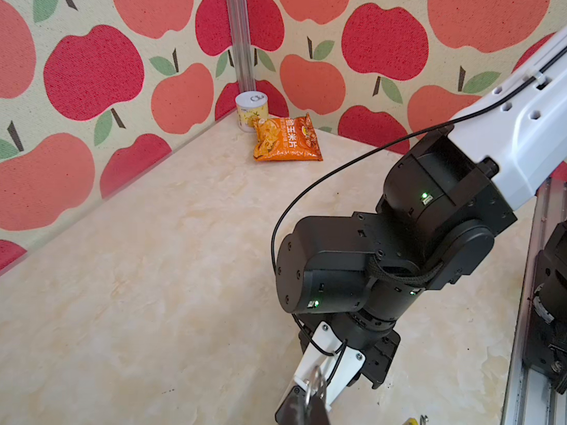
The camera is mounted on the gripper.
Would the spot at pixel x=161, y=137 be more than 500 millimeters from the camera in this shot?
Yes.
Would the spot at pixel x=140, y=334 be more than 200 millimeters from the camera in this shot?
Yes.
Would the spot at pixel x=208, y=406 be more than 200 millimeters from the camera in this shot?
Yes.
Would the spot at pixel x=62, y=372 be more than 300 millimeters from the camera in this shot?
Yes.
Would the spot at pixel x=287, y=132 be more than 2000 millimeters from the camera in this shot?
No.
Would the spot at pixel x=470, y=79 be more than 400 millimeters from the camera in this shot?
Yes.
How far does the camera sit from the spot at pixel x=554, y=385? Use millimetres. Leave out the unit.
394
